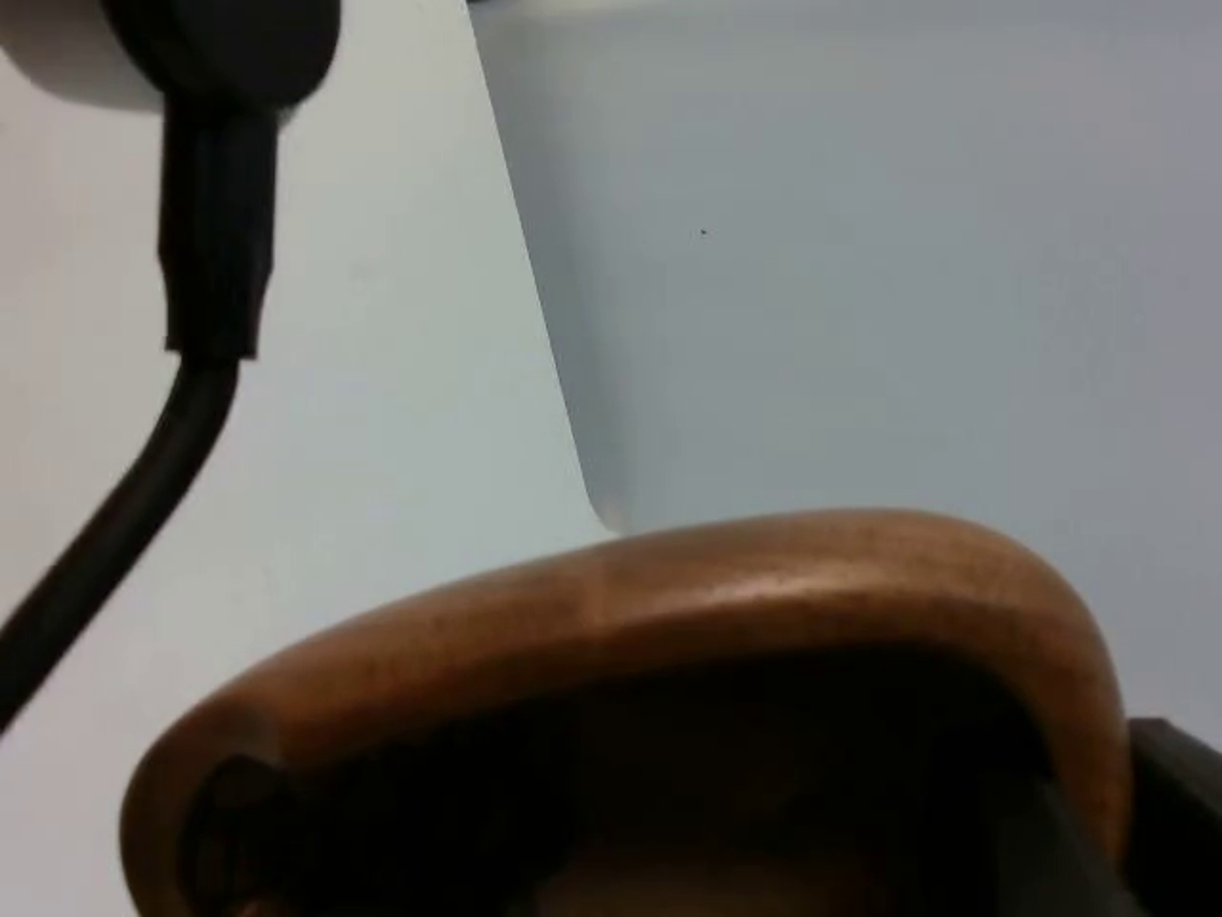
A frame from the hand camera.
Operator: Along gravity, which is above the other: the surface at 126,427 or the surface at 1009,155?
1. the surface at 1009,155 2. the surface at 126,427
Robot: 1
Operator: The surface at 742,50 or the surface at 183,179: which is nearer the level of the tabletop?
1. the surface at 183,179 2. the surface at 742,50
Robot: 2
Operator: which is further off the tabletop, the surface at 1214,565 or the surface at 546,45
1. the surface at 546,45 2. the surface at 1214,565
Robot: 2
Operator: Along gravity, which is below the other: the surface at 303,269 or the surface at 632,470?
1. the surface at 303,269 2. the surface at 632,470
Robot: 1
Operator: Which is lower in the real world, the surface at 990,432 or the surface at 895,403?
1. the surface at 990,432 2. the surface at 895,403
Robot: 2
